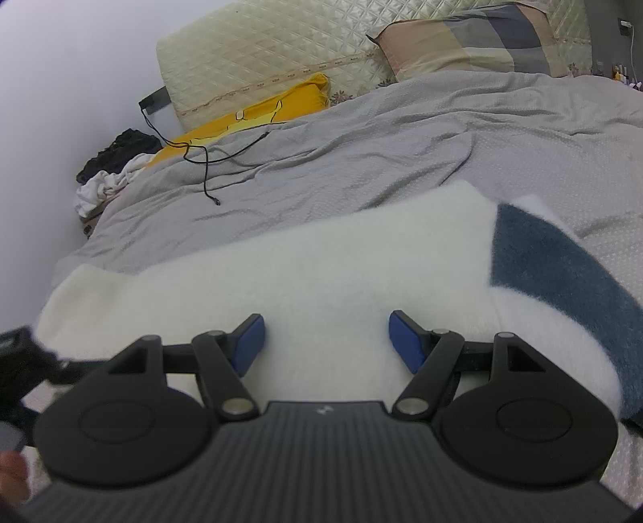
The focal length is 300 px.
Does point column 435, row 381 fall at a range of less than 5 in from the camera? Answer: yes
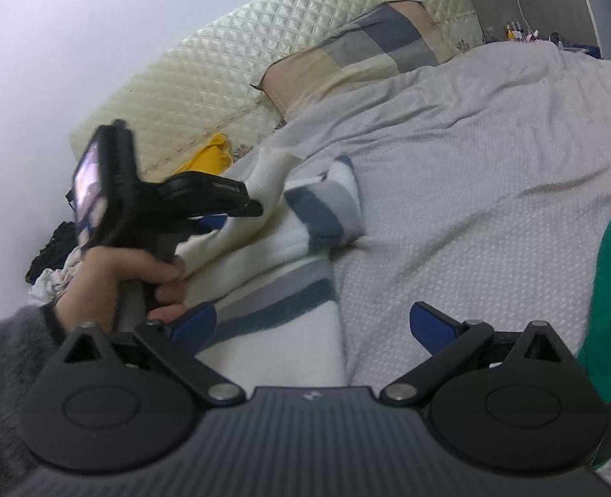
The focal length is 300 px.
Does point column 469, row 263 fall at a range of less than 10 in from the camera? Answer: yes
